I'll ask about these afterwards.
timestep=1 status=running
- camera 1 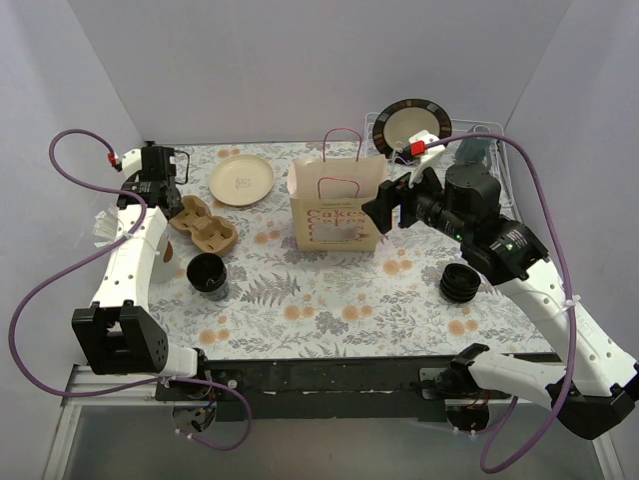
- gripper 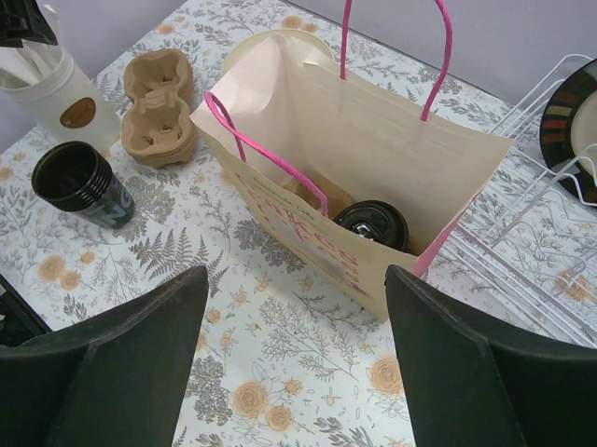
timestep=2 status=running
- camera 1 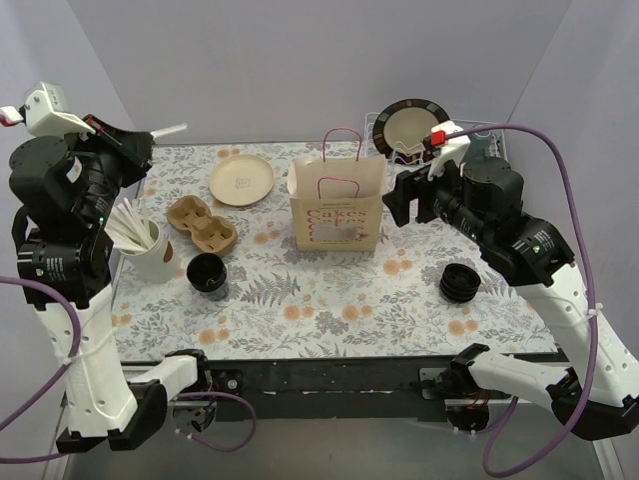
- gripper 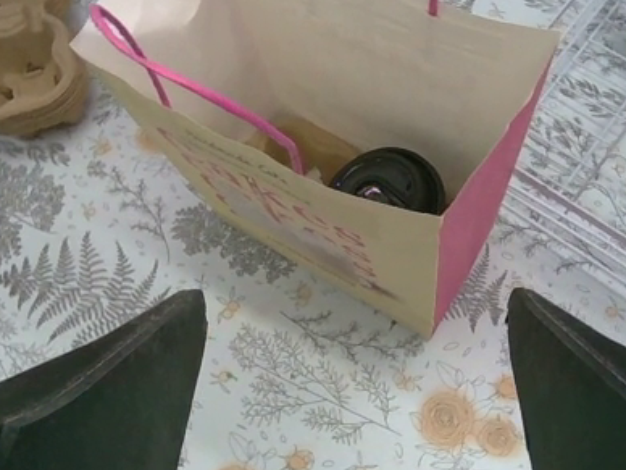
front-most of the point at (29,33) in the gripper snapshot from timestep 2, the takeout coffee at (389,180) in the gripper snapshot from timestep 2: the takeout coffee at (389,180) in the gripper snapshot from timestep 2
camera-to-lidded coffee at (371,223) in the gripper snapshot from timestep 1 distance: 0.39 metres
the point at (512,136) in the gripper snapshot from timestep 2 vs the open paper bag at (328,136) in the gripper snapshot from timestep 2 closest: the point at (512,136) in the gripper snapshot from timestep 2
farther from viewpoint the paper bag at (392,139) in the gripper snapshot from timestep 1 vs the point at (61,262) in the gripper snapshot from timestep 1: the point at (61,262) in the gripper snapshot from timestep 1
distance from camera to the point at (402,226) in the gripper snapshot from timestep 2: 0.28 metres
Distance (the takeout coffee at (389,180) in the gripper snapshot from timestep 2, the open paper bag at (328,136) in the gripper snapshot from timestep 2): 0.13 metres
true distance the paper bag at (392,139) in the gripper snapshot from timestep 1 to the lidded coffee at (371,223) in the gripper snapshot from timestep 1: 0.10 metres
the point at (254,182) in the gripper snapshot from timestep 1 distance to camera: 0.30 metres
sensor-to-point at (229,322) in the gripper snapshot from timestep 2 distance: 0.54 metres
